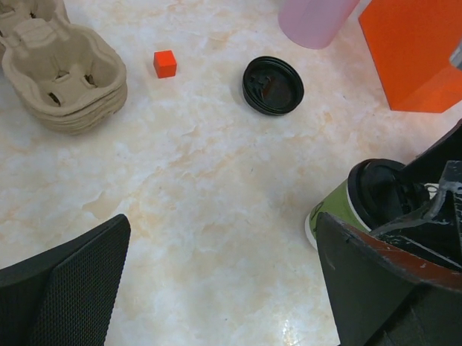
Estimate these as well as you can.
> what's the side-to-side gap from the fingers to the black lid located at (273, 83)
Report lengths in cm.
right: 7.5cm
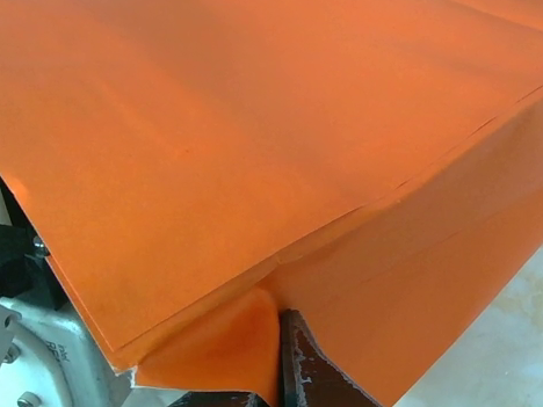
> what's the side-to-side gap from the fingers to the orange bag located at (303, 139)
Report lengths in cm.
right: 0.7cm
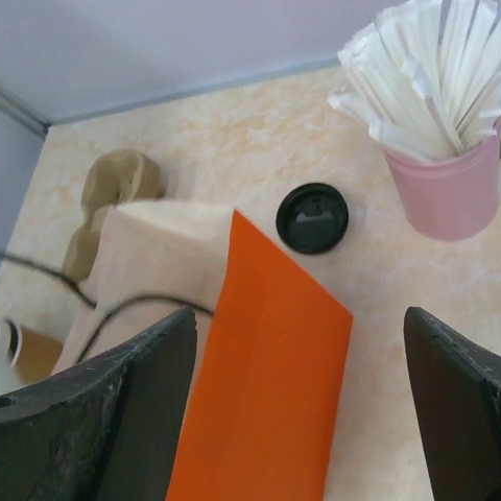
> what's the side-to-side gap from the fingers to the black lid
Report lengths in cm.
right: 0.6cm
